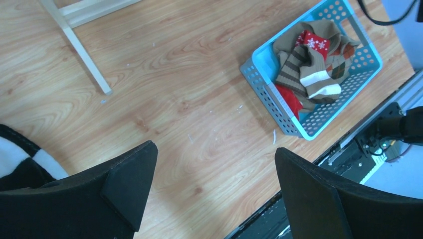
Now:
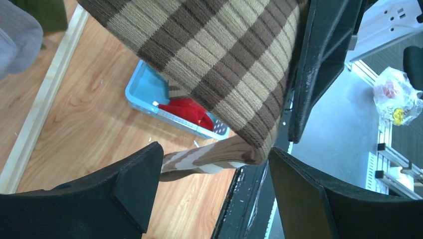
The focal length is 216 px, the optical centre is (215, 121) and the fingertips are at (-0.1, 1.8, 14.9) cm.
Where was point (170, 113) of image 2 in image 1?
[278, 91]
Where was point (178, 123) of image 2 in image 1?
[274, 105]
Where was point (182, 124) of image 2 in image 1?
[276, 108]
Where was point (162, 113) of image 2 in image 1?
[272, 86]
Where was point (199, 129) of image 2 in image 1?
[292, 119]
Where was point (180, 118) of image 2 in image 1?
[283, 100]
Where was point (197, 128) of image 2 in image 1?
[292, 117]
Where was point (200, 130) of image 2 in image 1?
[293, 120]
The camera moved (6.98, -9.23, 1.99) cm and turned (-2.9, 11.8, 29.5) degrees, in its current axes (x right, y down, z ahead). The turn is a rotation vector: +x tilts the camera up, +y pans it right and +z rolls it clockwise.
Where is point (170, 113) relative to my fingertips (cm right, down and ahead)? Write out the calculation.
Match in image 1: (278, 91)
Lens distortion: small
Without the rotation = (278, 91) rotated by (2.9, -11.8, -29.5) degrees = (209, 66)
Disparity in y = 66 - 113 = -47 px
Pixels from centre = 66 - 121 = -55 px
Depth = (focal length * move down - pixels from centre * move ahead) / disparity = (216 * (-9.23) - (-55) * 1.99) / (-47) = (-1993.68 - (-109.45)) / (-47) = -1884.23 / (-47) = 40.1 cm
Right of the camera = (x - centre x) * depth / focal length = (170 - 215) * 40.1 / 216 = -8.4 cm
Down from the camera = (y - centre y) * depth / focal length = (113 - 121) * 40.1 / 216 = -1.5 cm
Offset = (right, down, depth) - fingertips = (-8.4, -1.5, 40.1) - (-0.1, 1.8, 14.9) = (-8.3, -3.3, 25.2) cm
Is that point where the fingertips would close? no
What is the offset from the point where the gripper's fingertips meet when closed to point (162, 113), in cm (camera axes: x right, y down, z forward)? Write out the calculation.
Match in image 1: (272, 86)
Lens distortion: small
Without the rotation = (272, 86) rotated by (2.9, -11.8, -29.5) degrees = (202, 64)
Disparity in y = 64 - 113 = -49 px
Pixels from centre = 64 - 121 = -57 px
Depth = (focal length * move down - pixels from centre * move ahead) / disparity = (216 * (-9.23) - (-57) * 1.99) / (-49) = (-1993.68 - (-113.43)) / (-49) = -1880.25 / (-49) = 38.4 cm
Right of the camera = (x - centre x) * depth / focal length = (162 - 215) * 38.4 / 216 = -9.4 cm
Down from the camera = (y - centre y) * depth / focal length = (113 - 121) * 38.4 / 216 = -1.4 cm
Offset = (right, down, depth) - fingertips = (-9.4, -1.4, 38.4) - (-0.1, 1.8, 14.9) = (-9.3, -3.2, 23.5) cm
Is that point where the fingertips would close? no
